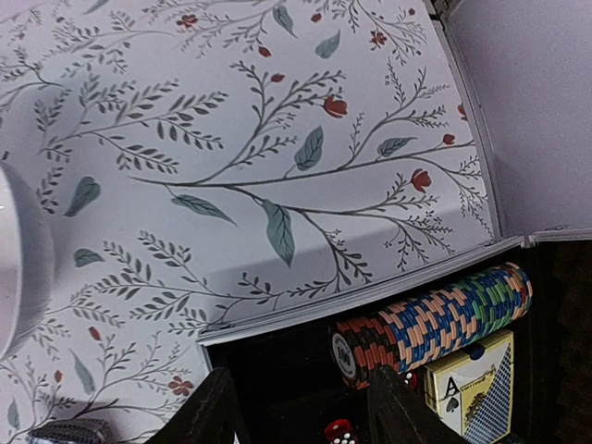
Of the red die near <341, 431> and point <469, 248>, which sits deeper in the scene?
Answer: point <469, 248>
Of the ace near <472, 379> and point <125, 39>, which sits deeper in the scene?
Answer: point <125, 39>
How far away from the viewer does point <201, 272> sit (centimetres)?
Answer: 17.4
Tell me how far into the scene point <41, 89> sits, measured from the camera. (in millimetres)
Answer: 170
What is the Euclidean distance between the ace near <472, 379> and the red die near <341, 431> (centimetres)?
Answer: 8.6
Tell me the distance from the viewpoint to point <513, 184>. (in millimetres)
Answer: 247
